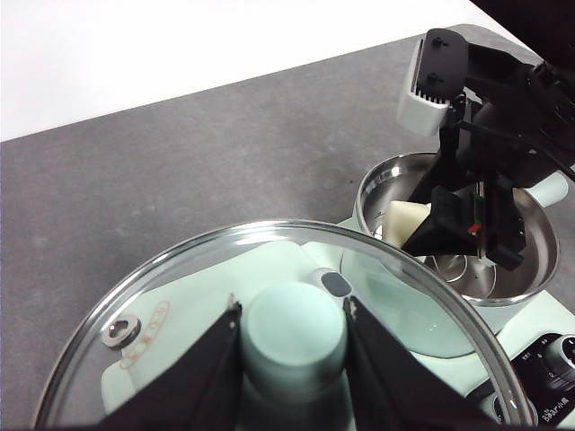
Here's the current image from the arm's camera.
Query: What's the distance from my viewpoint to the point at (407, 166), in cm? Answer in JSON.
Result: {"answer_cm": 37.1}
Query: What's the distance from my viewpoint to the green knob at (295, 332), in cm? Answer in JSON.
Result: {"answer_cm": 10.5}
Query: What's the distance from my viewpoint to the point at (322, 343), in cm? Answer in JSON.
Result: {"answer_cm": 10.4}
